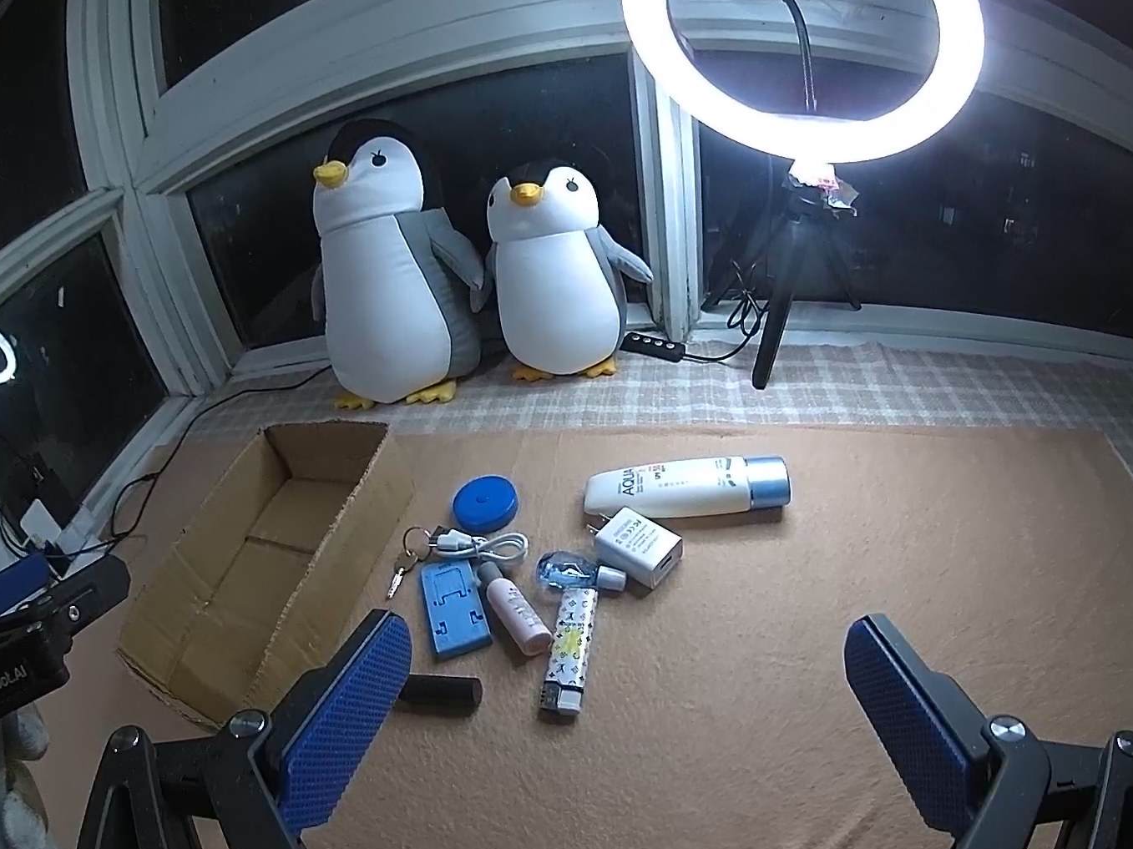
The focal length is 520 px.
Query: Does the pink bottle located at (504, 596) sit sideways between the white tube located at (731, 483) and the image's right edge? Format: JSON
Result: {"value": "no"}
Query: From the camera's view, which side of the white tube should I push, right or left, to slide it toward the pink bottle located at (504, 596)? Format: JSON
Result: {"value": "right"}
